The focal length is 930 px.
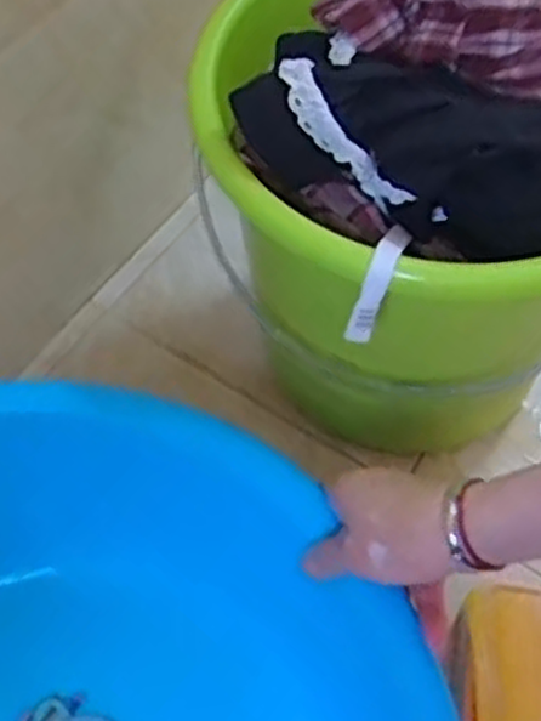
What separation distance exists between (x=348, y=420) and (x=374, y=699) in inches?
8.49

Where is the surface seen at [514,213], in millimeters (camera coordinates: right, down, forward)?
(134, -80, 497)

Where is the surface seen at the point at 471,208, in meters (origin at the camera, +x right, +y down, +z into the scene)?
(0.111, -0.084, 0.505)

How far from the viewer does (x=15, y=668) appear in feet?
2.225

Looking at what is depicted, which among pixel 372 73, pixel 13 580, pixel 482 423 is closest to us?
pixel 372 73

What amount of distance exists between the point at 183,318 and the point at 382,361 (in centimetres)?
26.6

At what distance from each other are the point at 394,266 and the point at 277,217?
0.074 metres

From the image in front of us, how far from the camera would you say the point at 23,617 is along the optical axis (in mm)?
677

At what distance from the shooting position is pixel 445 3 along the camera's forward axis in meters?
0.509

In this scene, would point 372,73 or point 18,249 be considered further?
point 18,249

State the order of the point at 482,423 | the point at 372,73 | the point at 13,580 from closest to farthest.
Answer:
1. the point at 372,73
2. the point at 13,580
3. the point at 482,423

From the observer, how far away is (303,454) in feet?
2.504

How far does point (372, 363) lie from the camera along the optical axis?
62.4 centimetres

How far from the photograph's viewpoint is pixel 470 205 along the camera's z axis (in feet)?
1.655

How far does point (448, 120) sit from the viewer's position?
1.585 feet

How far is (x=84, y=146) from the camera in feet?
2.344

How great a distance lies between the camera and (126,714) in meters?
0.672

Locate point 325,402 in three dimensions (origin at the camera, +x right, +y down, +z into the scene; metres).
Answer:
(0.043, 0.031, 0.727)

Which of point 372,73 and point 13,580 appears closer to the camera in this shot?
point 372,73

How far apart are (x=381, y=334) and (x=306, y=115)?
15.7cm

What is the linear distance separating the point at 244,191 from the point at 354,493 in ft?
0.575

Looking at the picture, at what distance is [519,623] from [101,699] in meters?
0.286
